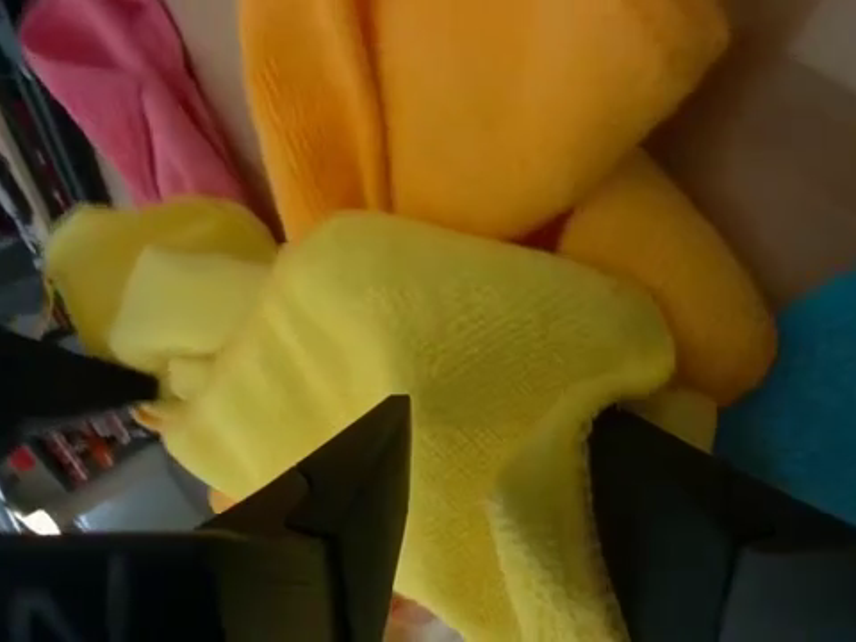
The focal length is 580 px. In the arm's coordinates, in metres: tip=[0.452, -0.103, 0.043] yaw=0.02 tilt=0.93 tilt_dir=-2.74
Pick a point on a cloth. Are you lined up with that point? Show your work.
Cloth: pixel (494, 330)
Going straight down, the gripper lands at: (506, 427)
Error right in the picture ~ -0.010 m
Error up in the picture ~ 0.015 m
Picture right, in the arm's axes = (cos(yaw), sin(yaw)) = (cos(0.02), sin(0.02)) = (1.000, 0.020)
Picture up, in the arm's axes = (-sin(yaw), cos(yaw)) = (-0.020, 1.000)
Move = error right * picture right + error up * picture up = -0.010 * (1.000, 0.020) + 0.015 * (-0.020, 1.000) = (-0.010, 0.015) m
New position = tip + move = (0.452, -0.103) + (-0.010, 0.015) = (0.442, -0.088) m
Distance to move = sqrt((-0.010)**2 + 0.015**2) = 0.018 m
Lined up (within 0.02 m)? 0.018 < 0.02, so yes
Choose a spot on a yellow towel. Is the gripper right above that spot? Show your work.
Yellow towel: pixel (498, 86)
Going straight down, the gripper lands at: (506, 427)
Error right in the picture ~ -0.031 m
Error up in the picture ~ 0.052 m
Picture right, in the arm's axes = (cos(yaw), sin(yaw)) = (cos(0.02), sin(0.02)) = (1.000, 0.020)
Picture up, in the arm's axes = (-sin(yaw), cos(yaw)) = (-0.020, 1.000)
Move = error right * picture right + error up * picture up = -0.031 * (1.000, 0.020) + 0.052 * (-0.020, 1.000) = (-0.032, 0.051) m
New position = tip + move = (0.452, -0.103) + (-0.032, 0.051) = (0.420, -0.052) m
Distance to move = sqrt((-0.032)**2 + 0.051**2) = 0.060 m
Lined up (within 0.02 m)? 0.060 >= 0.02, so no
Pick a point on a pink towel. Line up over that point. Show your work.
Pink towel: pixel (102, 45)
Going straight down, the gripper lands at: (506, 427)
Error right in the picture ~ -0.239 m
Error up in the picture ~ 0.032 m
Picture right, in the arm's axes = (cos(yaw), sin(yaw)) = (cos(0.02), sin(0.02)) = (1.000, 0.020)
Picture up, in the arm's axes = (-sin(yaw), cos(yaw)) = (-0.020, 1.000)
Move = error right * picture right + error up * picture up = -0.239 * (1.000, 0.020) + 0.032 * (-0.020, 1.000) = (-0.240, 0.027) m
New position = tip + move = (0.452, -0.103) + (-0.240, 0.027) = (0.212, -0.076) m
Distance to move = sqrt((-0.240)**2 + 0.027**2) = 0.242 m
Lined up to begin with (within 0.02 m)? 0.242 >= 0.02, so no
